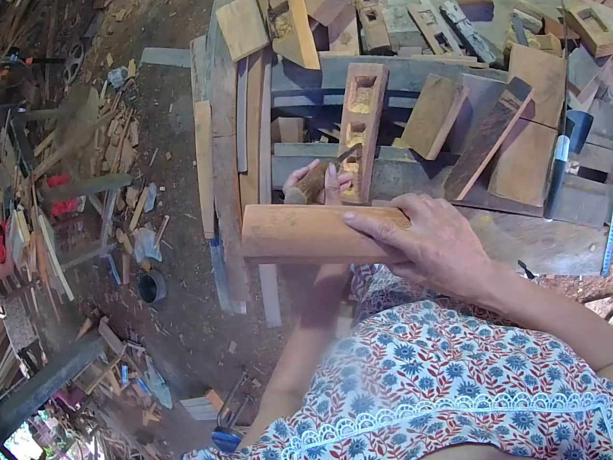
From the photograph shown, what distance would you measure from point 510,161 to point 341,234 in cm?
34.3

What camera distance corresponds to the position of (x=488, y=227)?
48.7cm

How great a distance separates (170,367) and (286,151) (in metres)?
2.082

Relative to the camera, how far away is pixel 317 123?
0.589 meters

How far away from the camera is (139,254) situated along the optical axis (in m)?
1.774

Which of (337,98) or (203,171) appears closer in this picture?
(337,98)

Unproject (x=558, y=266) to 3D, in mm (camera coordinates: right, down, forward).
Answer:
(509, 68, 446)

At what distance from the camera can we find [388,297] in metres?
0.369

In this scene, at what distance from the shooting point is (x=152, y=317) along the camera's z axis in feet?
6.145

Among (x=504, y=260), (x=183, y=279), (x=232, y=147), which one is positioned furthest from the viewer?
(x=183, y=279)

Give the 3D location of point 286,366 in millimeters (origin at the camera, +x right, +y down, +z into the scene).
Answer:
(-31, 172, 354)

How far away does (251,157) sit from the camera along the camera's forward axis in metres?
0.585

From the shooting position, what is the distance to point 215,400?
1751mm

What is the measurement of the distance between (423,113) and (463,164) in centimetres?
11.1

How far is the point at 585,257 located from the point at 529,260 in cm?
14.8

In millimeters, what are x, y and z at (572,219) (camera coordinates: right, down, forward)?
(511, -33, 410)

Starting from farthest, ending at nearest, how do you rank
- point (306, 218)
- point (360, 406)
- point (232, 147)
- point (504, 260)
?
point (232, 147) > point (504, 260) > point (306, 218) > point (360, 406)

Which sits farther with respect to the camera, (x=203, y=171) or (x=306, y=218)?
(x=203, y=171)

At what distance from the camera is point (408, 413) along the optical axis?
0.152 meters

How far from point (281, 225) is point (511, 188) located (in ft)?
1.265

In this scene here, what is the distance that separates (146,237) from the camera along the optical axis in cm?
172.9

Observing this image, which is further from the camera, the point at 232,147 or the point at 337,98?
the point at 232,147

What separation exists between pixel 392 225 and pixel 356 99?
1.105ft
